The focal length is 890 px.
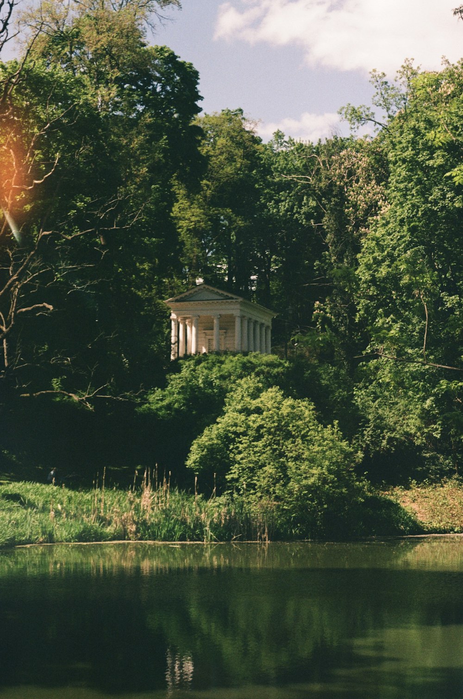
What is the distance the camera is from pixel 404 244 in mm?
34844

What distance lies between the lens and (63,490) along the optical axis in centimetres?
2709

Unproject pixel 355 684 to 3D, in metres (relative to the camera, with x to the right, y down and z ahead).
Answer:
(1.36, 3.66, 9.79)

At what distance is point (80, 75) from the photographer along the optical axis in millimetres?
35844

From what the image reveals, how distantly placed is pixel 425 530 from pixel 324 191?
26873 mm

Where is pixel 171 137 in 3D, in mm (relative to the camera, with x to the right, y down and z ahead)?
(-2991, -10545, 44594)

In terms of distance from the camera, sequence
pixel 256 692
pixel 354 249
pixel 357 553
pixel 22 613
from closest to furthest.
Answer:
pixel 256 692
pixel 22 613
pixel 357 553
pixel 354 249

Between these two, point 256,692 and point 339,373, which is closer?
point 256,692

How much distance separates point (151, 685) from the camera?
978 centimetres

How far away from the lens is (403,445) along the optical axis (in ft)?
118

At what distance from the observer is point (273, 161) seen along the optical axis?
5772 centimetres

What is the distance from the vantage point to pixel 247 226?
54000 mm

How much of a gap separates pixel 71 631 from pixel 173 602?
9.20 feet

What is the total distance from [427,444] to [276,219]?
75.9 feet

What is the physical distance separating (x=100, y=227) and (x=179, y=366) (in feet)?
29.3

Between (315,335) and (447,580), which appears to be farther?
(315,335)

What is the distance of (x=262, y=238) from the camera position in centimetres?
5516

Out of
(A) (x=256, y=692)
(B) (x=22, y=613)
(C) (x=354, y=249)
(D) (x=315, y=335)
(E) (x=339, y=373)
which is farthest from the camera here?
(C) (x=354, y=249)

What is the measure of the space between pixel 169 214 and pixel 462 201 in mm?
15764

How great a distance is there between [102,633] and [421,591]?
266 inches

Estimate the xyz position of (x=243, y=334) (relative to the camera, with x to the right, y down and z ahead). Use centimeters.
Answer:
(65, -83, 4947)

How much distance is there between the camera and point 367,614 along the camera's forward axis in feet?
46.6

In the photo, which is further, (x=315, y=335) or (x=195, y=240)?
(x=195, y=240)
